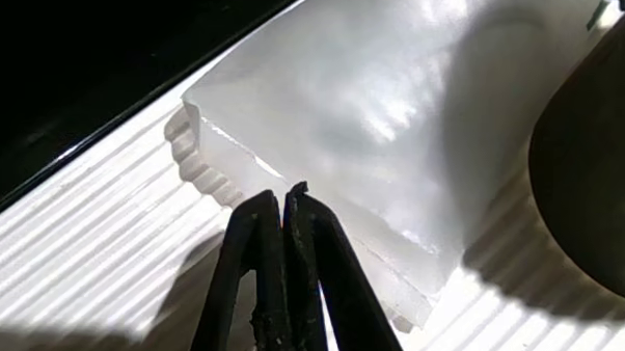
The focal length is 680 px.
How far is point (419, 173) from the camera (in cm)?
14.1
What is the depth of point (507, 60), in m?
0.148
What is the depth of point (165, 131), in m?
0.151
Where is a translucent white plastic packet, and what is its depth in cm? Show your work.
Position in the image: (378, 96)
Edges: (280, 17), (515, 166)
Span in pixels = √((515 − 280)² + (166 − 17)²) = 278 px
Physical span ≈ 6.2 cm
Depth = focal length × physical span / span in pixels = 680 × 6.2 / 278 = 15.2 cm
